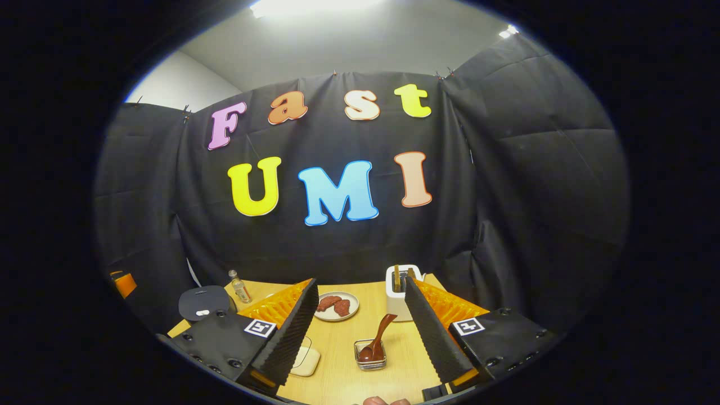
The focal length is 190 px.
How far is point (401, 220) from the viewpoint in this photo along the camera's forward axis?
0.96 meters

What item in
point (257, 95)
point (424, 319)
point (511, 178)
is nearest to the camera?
point (424, 319)

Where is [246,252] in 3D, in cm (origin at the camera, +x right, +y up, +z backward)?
(-67.0, -30.3, -88.0)

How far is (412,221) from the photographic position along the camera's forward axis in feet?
3.17

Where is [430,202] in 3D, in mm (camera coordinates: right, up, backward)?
(388, 28, -968)

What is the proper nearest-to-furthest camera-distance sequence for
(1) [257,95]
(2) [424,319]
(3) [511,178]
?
(2) [424,319] → (3) [511,178] → (1) [257,95]

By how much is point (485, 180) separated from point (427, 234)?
49.3 centimetres

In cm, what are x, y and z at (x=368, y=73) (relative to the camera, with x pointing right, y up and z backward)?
(4.6, 95.9, -85.6)

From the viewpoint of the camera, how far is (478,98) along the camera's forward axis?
0.64 meters

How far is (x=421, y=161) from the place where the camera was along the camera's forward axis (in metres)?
0.94

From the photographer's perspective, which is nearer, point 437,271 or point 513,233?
point 513,233

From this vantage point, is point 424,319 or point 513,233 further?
point 513,233

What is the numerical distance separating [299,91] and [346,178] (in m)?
0.69

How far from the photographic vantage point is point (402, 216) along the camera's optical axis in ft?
3.15

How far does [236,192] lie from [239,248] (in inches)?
14.91

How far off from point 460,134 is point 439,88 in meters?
0.42

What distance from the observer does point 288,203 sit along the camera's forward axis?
0.89m

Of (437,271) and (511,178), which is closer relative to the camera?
(511,178)

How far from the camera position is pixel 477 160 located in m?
0.84

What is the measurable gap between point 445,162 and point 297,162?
2.666 ft

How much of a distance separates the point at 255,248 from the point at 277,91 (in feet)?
3.55

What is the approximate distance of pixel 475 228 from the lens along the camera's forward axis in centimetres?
92.7

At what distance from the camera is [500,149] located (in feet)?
2.10
